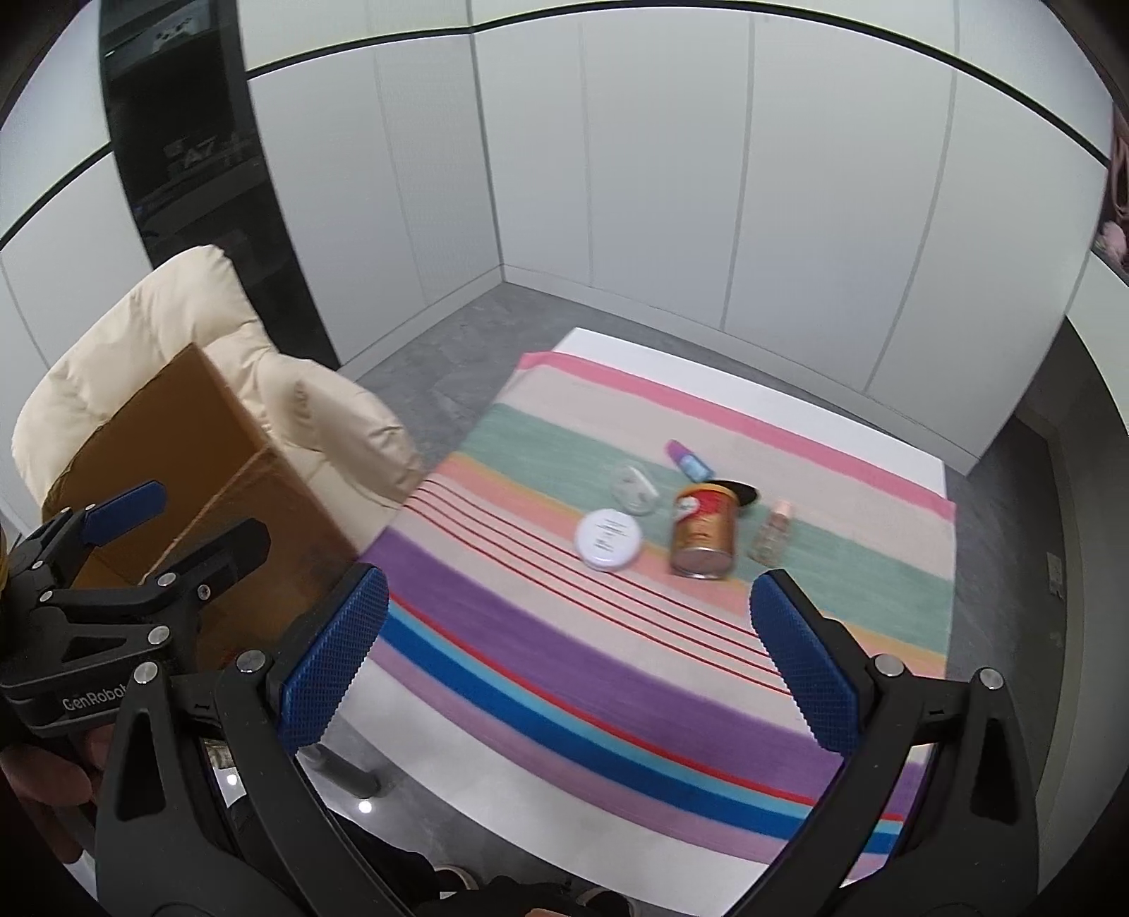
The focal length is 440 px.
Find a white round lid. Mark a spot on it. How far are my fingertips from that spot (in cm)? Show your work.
Where the fingertips would meet: at (569, 564), depth ≈ 12.9 cm
White round lid: at (609, 539), depth ≈ 36.0 cm
Forward = object depth - fingertip depth = 36.0 - 12.9 = 23.1 cm
Right of the fingertips ≈ 3.5 cm
Down from the fingertips ≈ 4.4 cm
Straight-line distance = √(forward² + right² + down²) = √(23.1² + 3.5² + 4.4²) = 23.8 cm
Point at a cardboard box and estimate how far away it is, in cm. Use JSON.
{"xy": [221, 437], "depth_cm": 42.5}
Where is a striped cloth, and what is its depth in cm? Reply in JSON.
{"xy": [633, 689], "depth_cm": 28.9}
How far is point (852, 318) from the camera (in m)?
0.91
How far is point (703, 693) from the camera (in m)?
0.28
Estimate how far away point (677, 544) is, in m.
0.33
